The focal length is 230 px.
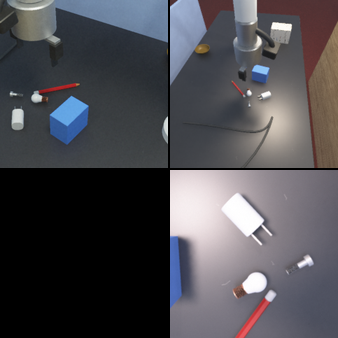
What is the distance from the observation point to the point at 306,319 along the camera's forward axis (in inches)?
9.60

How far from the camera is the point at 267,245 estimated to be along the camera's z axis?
0.230m

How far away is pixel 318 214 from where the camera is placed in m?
0.226

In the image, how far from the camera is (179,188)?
0.721 feet

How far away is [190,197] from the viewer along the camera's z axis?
0.726 ft

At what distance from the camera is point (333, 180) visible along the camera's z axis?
22.1cm

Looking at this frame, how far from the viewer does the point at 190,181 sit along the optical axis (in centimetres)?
21.9

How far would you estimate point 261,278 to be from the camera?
0.219 meters

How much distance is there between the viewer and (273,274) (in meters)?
0.235
